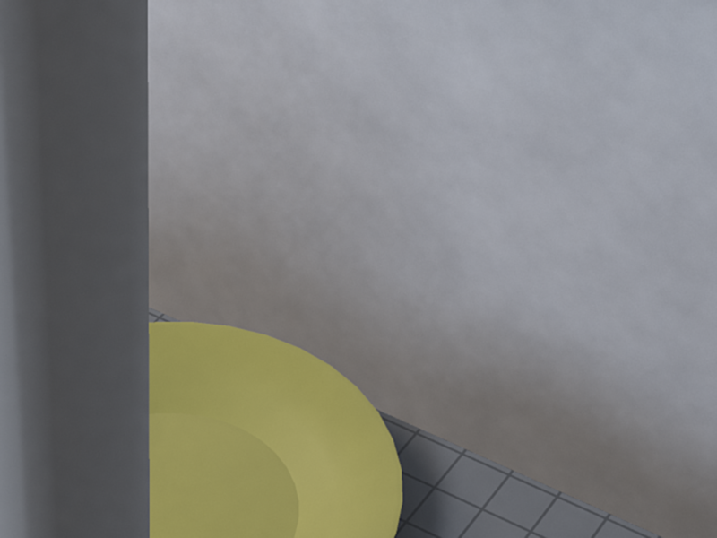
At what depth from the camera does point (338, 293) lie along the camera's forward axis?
4.538ft

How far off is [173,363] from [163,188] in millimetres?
362

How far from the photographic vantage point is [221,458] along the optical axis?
104.0 cm

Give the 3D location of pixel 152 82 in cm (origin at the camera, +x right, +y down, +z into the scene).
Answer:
(-13.7, -12.4, 136.5)

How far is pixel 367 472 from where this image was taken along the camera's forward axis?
101.6 cm

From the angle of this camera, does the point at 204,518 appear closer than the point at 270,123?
Yes

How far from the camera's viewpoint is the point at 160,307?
150.4cm

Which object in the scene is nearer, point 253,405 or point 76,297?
point 76,297

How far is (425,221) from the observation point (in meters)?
1.295

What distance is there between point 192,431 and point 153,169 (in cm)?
39.7

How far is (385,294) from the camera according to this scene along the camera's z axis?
4.451 feet

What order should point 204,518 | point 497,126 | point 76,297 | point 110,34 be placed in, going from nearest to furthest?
point 110,34, point 76,297, point 204,518, point 497,126

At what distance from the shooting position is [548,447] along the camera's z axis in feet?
4.443

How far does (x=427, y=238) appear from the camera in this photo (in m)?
1.303

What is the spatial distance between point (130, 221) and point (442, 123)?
2.715 ft

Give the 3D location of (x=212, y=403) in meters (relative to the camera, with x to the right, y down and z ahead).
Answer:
(-0.076, 0.070, 1.066)

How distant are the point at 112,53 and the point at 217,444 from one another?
0.670 meters

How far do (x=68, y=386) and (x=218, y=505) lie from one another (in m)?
0.595

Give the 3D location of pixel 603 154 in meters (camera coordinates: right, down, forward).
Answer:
(0.141, -0.066, 1.181)

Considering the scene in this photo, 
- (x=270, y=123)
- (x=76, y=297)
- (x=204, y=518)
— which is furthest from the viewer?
(x=270, y=123)

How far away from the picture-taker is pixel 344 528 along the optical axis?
3.257 feet

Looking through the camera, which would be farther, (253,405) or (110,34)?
(253,405)

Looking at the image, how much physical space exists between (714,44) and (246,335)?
0.961ft
